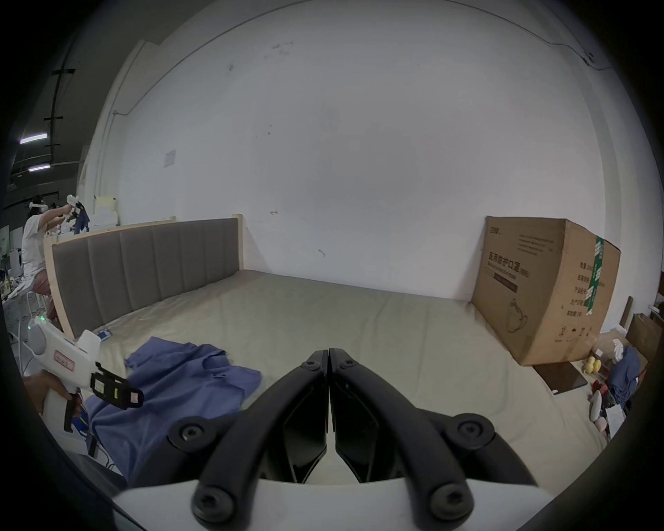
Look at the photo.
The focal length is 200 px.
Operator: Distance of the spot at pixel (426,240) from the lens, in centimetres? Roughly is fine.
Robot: 97 cm
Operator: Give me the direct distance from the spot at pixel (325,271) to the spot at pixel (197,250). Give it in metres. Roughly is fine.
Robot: 0.74 m
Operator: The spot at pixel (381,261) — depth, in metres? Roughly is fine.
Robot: 1.06 m
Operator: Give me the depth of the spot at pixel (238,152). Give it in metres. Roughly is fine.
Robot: 1.14 m
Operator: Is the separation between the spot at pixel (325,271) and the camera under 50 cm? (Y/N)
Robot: N
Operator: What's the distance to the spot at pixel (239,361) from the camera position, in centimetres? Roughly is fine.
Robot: 45 cm
